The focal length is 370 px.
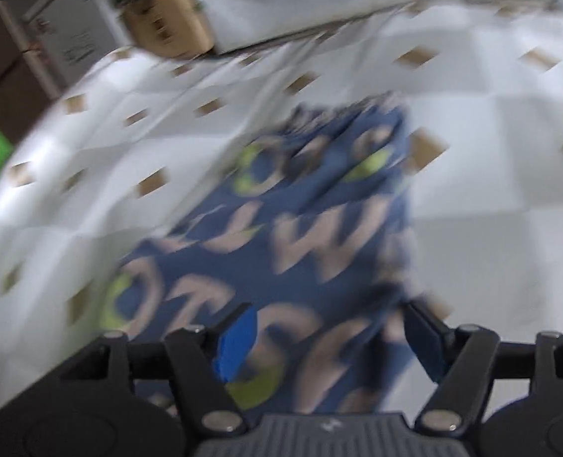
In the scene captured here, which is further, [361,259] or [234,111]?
[234,111]

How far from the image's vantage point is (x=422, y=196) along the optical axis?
283 mm

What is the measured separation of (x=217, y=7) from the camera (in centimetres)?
131.4

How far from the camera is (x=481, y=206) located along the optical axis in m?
0.246

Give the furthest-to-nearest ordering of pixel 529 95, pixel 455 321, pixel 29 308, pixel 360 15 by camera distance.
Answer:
pixel 360 15
pixel 29 308
pixel 529 95
pixel 455 321

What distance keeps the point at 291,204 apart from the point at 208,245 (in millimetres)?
78

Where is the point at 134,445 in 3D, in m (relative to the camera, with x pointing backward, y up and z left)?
(-0.050, -0.035, 0.025)

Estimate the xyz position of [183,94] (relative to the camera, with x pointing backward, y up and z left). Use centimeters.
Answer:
(-66.3, 25.3, 19.2)

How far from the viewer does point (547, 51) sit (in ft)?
1.213

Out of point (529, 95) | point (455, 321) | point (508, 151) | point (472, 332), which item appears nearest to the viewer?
point (472, 332)

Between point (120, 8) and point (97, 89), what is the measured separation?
3.159 ft

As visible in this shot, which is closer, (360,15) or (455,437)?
(455,437)

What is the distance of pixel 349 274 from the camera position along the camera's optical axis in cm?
21.8

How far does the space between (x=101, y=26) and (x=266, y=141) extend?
4.804 ft

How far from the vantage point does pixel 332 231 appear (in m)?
0.243

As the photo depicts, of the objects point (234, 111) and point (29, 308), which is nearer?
point (29, 308)

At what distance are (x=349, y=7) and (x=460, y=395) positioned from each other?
1486 mm

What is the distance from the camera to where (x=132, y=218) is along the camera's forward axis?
1.375ft

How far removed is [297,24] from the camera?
4.366ft

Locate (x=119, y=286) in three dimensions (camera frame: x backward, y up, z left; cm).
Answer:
(-29.8, -4.9, 14.2)

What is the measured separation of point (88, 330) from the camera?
1.038 feet

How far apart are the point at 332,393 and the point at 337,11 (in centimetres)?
143.3

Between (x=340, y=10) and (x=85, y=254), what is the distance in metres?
1.292
